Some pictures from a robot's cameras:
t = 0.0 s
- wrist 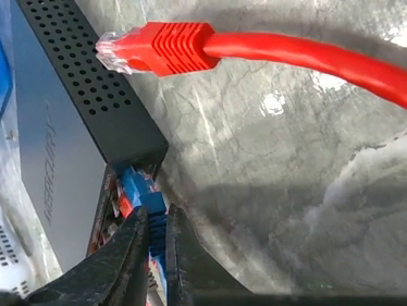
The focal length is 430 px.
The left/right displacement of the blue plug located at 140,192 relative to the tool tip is 6 mm to the left.
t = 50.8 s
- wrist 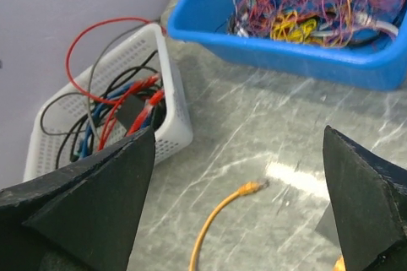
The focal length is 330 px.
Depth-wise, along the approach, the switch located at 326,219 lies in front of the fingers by 63 mm.
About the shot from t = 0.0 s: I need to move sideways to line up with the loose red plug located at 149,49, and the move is 2 mm to the left.
